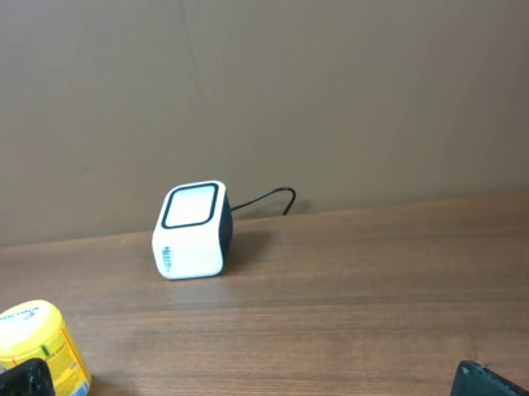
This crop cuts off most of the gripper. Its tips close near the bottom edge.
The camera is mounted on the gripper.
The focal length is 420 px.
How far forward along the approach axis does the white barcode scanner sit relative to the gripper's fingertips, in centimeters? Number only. 40.9
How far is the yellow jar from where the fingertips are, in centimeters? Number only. 30.2
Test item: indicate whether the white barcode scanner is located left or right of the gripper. left
